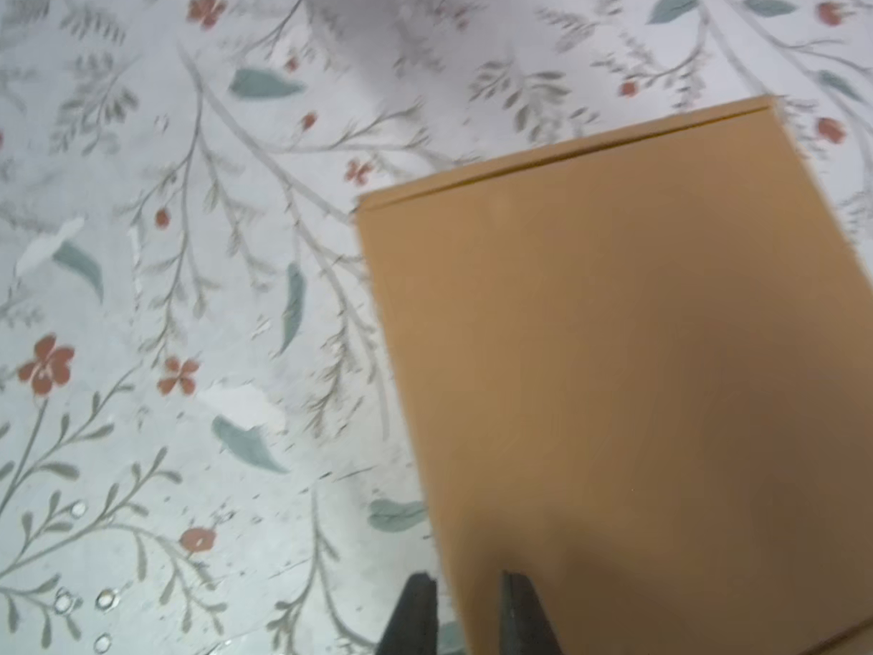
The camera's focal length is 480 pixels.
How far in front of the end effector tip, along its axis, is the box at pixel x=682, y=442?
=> ~4.8 cm
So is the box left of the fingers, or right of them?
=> right
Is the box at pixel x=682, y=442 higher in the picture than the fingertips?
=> yes
